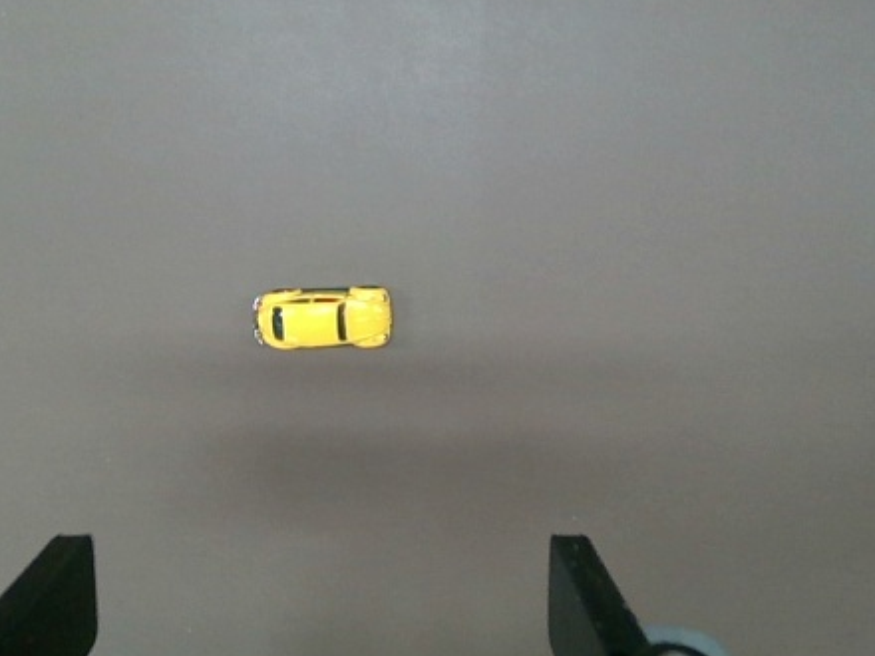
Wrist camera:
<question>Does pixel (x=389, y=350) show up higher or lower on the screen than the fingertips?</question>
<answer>higher</answer>
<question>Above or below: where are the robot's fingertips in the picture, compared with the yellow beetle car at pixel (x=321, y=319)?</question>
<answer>below</answer>
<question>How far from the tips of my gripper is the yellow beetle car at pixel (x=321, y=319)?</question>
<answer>~429 millimeters</answer>
